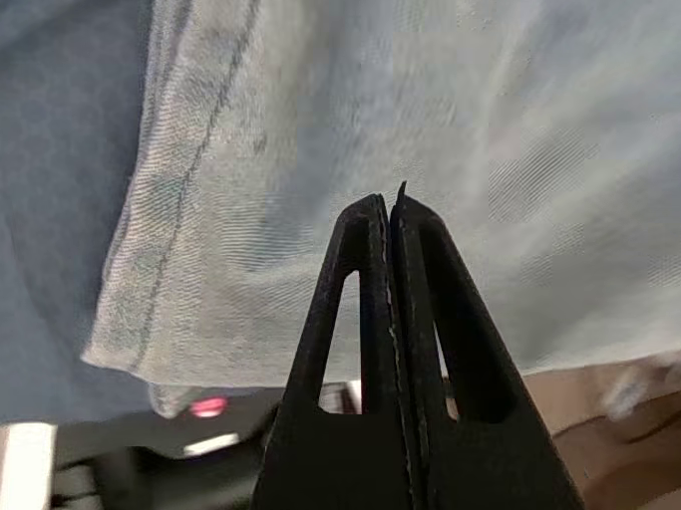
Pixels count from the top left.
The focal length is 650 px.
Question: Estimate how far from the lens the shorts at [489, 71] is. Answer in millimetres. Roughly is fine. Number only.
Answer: 210

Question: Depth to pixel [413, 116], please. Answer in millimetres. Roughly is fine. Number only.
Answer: 201

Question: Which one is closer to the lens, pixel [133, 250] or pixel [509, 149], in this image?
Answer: pixel [133, 250]

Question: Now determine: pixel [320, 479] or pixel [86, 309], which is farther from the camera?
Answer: pixel [86, 309]

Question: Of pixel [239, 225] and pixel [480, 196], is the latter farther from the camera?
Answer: Yes.

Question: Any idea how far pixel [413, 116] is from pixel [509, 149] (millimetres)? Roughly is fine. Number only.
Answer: 44

